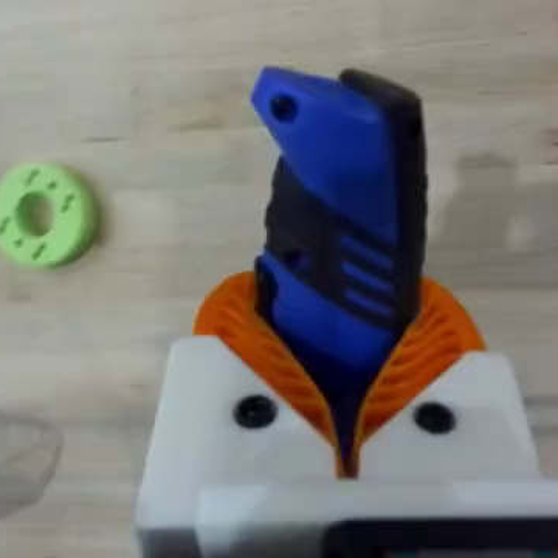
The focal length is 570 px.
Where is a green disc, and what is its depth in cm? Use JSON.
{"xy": [44, 211], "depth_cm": 48.7}
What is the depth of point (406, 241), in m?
0.166
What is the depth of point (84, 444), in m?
0.486
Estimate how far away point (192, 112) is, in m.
0.481
